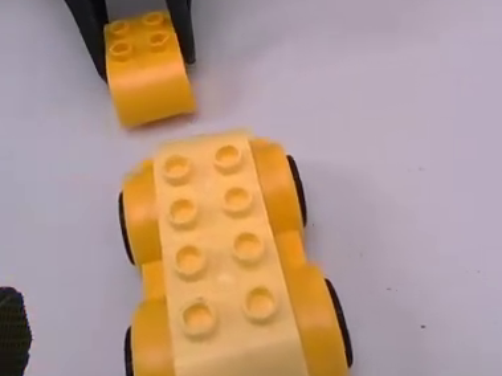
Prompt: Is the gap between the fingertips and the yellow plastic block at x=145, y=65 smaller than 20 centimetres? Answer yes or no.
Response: yes

